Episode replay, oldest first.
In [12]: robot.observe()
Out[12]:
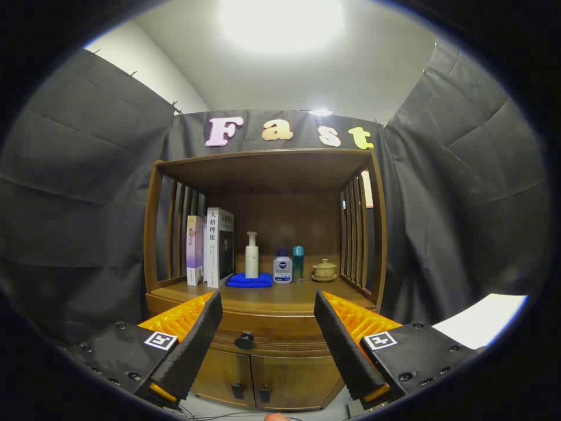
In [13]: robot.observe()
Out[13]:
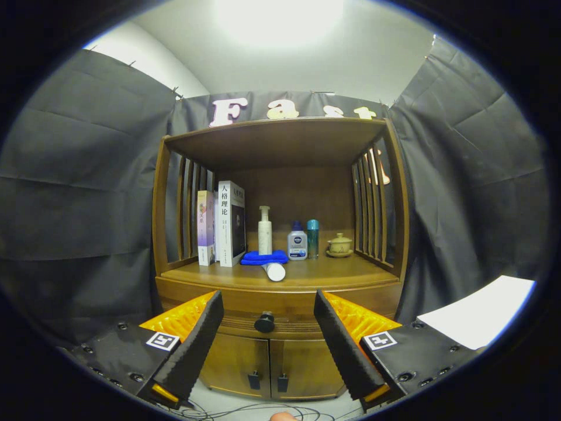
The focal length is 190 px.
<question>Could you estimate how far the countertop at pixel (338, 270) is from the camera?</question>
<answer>about 44.0 cm</answer>
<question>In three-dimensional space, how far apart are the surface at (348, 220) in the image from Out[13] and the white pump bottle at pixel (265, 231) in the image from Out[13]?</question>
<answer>about 31.1 cm</answer>
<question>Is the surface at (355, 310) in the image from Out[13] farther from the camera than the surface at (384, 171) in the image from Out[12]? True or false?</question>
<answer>false</answer>
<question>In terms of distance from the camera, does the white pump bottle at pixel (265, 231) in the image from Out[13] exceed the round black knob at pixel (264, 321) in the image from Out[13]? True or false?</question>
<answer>true</answer>
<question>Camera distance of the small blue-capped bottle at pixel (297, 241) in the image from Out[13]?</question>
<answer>about 57.5 cm</answer>
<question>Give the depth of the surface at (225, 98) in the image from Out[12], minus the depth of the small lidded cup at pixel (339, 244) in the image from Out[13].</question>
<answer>194.8 cm</answer>
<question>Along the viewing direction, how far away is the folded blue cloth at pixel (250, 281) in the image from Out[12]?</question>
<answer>about 53.0 cm</answer>
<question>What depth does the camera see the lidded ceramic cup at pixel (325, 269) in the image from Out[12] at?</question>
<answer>about 58.0 cm</answer>
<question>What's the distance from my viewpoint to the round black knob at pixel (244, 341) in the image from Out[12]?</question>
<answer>about 29.2 cm</answer>
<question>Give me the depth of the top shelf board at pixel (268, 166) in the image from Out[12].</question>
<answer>about 49.9 cm</answer>
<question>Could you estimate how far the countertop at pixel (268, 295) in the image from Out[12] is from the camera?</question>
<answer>about 45.0 cm</answer>
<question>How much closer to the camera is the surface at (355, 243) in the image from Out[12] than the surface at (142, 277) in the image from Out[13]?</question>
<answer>19.9 cm</answer>
